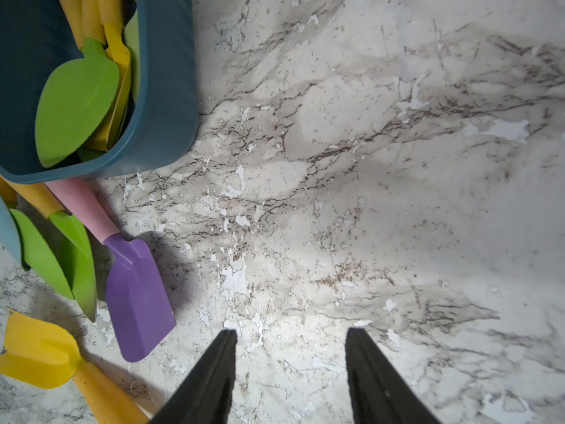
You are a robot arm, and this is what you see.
Out of the point at (113, 389) and the point at (312, 336), which one is the farther away?
the point at (113, 389)
Distance of the point at (489, 308) from the lens? A rough figure will do.
0.14 m
Next, the distance between the point at (117, 300) and the point at (113, 389). A rough figure will do.
0.07 m
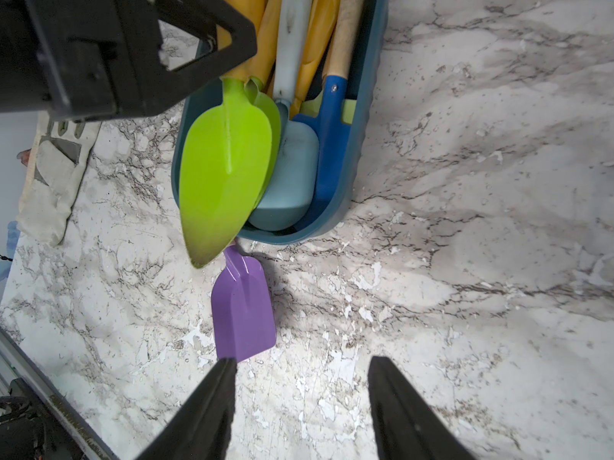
Out of the point at (2, 231) and the point at (100, 235), which one is the farther away?
the point at (2, 231)
Distance of the point at (90, 87) from the lens? A rough figure will do.
0.08 m
Next, the distance between the point at (289, 93) and the point at (2, 231). A rough figure will do.
0.66 m
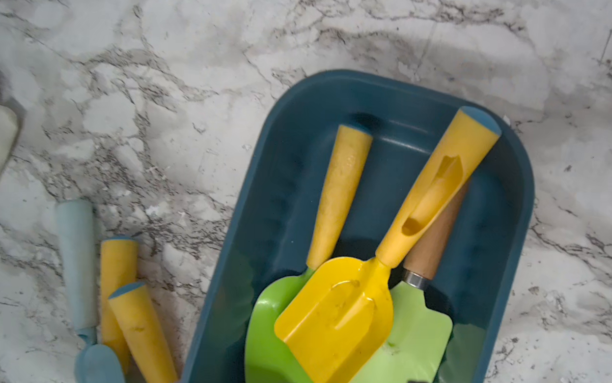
Out of the point at (319, 365) and the point at (211, 15), which one is the farther away?
the point at (211, 15)
Distance of the point at (130, 312) from the lens? A rough figure will do.
0.25 m
Next, the distance between the point at (179, 365) and the point at (211, 15). A rough figure will do.
0.28 m
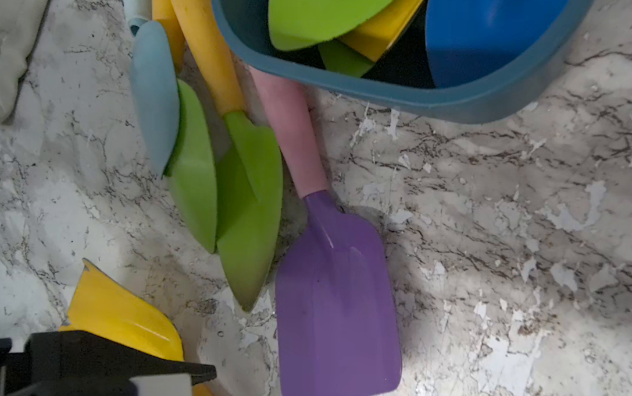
Out of the point at (1, 199) and the point at (472, 146), which one is the farther away?
the point at (1, 199)
Distance of the point at (223, 0) from the lens? A rough figure will do.
0.19 m
Next, the distance between the point at (99, 331) and the point at (263, 339). A rough figure will do.
0.12 m
